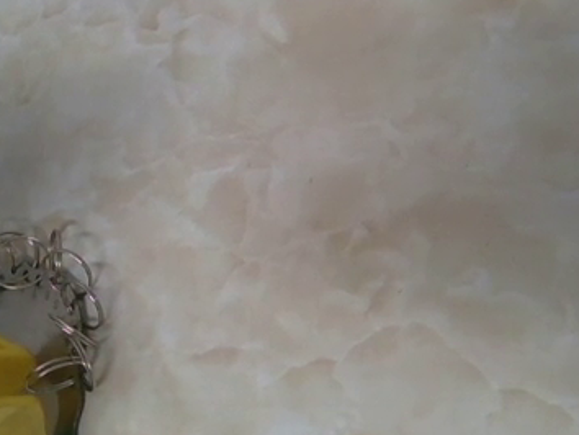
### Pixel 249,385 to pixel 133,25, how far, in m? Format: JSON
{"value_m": 0.165}

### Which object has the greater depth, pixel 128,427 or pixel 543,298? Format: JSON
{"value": "pixel 128,427"}

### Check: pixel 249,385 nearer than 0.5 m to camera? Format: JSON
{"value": true}

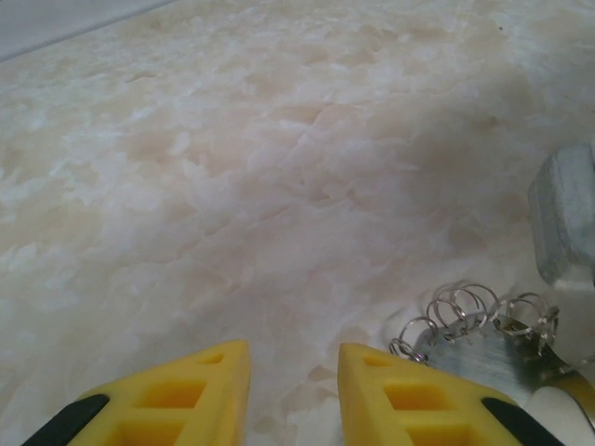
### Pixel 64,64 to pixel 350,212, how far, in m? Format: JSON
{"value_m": 0.330}

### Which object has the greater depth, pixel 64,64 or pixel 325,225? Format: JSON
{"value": "pixel 64,64"}

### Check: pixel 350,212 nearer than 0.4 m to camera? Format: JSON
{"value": true}

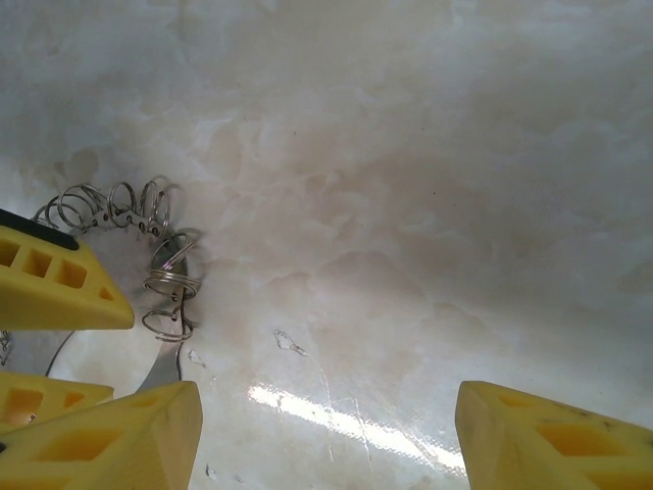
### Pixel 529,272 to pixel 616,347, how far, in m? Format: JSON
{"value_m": 0.033}

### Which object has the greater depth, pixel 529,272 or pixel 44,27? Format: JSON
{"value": "pixel 44,27"}

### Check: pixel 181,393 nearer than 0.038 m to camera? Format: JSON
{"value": false}

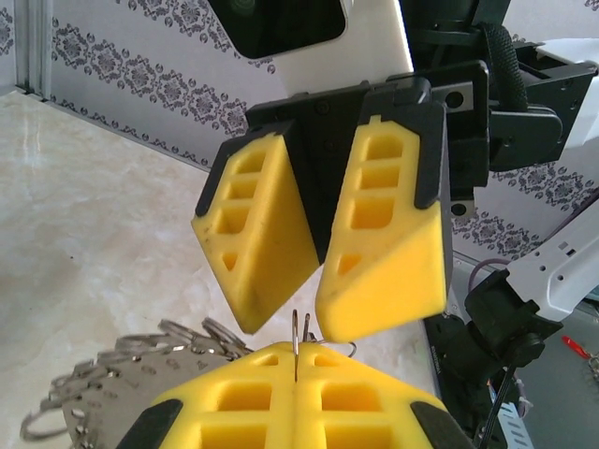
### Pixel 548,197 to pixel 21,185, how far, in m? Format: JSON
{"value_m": 0.837}

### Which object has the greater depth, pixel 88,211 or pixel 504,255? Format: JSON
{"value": "pixel 504,255"}

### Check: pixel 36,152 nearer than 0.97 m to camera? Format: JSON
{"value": true}

